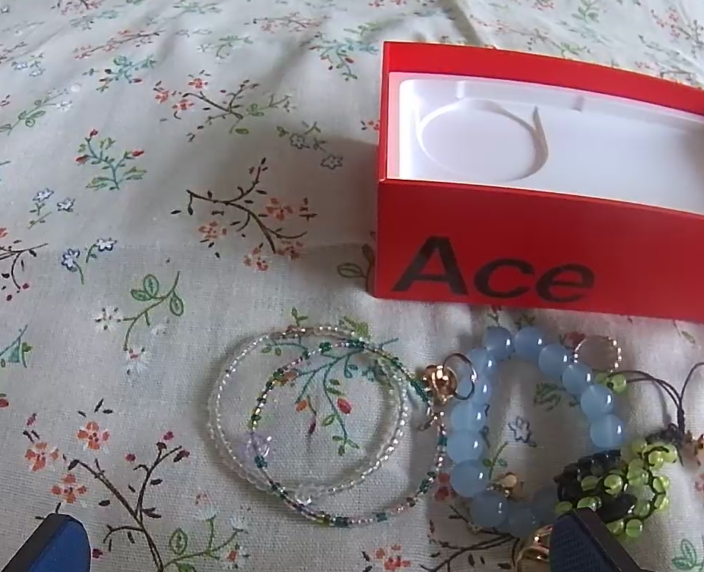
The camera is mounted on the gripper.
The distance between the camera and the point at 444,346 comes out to 191 millimeters.
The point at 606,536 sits 84 millimeters from the camera.
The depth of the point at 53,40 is 328 millimeters.
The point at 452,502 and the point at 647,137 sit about 174 millimeters from each other.
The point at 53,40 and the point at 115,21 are 50 millimeters apart.
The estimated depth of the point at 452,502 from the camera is 155 millimeters.
